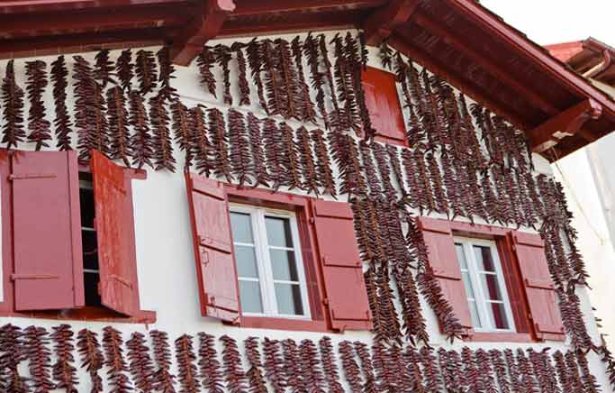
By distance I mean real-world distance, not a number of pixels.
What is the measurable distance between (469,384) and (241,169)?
272 cm

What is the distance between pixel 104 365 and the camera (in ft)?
23.5

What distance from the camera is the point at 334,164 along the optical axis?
380 inches

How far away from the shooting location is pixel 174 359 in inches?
298

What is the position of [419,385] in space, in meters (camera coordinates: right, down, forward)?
(0.91, 1.54, 9.04)

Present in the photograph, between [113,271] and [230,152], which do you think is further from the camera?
[230,152]

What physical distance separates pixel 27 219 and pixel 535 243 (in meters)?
5.55

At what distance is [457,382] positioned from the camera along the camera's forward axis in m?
9.38

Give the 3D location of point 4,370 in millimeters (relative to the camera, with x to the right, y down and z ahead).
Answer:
(-1841, 1060, 6758)

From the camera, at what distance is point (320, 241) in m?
9.03

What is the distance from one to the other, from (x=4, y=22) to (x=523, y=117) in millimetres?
6182

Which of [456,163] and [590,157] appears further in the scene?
[590,157]

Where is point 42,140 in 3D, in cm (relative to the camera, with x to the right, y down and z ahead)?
(-185, -39, 775)

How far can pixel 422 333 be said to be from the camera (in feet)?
30.7

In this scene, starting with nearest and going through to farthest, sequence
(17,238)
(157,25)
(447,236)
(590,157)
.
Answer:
(17,238)
(157,25)
(447,236)
(590,157)

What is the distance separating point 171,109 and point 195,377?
2207 mm

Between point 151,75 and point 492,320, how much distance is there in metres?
3.99

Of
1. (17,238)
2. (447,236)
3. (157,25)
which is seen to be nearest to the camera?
(17,238)

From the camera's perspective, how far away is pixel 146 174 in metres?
8.21

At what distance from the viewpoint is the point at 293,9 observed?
31.7 ft

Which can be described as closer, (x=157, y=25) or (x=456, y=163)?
(x=157, y=25)

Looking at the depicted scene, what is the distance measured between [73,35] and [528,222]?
5161 millimetres

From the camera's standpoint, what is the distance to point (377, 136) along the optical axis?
10.3 metres
